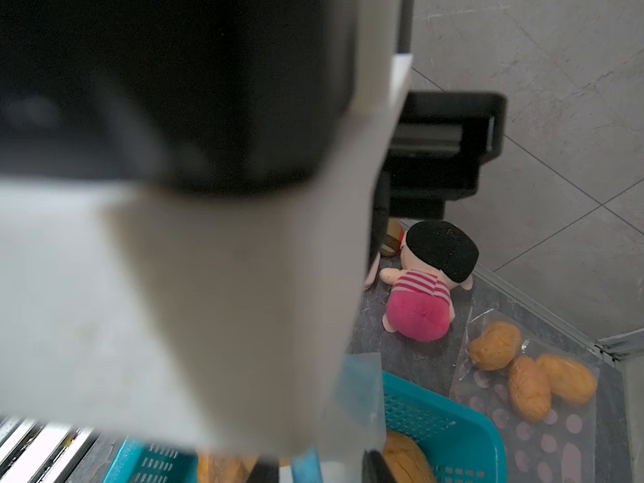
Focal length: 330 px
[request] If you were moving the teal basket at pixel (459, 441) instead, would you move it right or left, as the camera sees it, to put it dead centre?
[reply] left
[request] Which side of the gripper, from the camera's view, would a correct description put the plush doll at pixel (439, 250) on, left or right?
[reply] right
